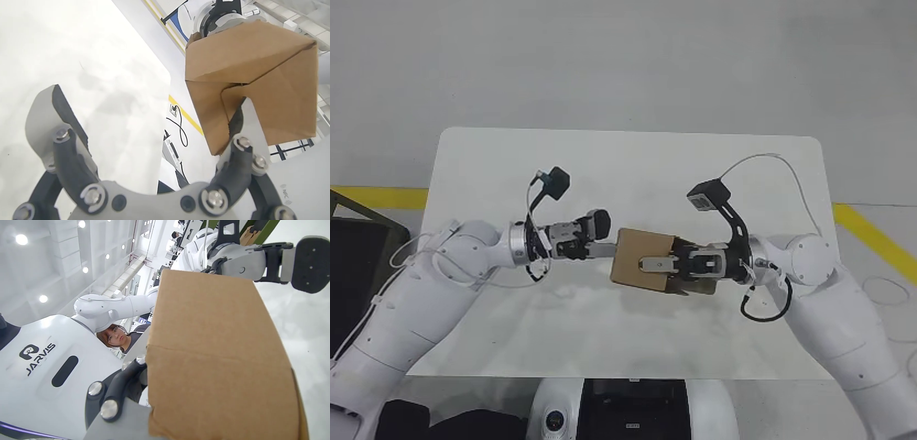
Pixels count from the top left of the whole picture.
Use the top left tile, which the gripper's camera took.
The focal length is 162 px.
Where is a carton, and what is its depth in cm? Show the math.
Pixel: (262, 77)
Edge pixels: (190, 95), (317, 73)
Apparent span = √((317 − 190)² + (95 − 73)²) = 129 px
Physical span ≈ 8.2 cm
Depth = focal length × physical span / apparent span = 162 × 8.2 / 129 = 10.3 cm
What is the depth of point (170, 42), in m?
2.867
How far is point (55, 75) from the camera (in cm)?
29.0
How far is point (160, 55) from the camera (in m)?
2.289
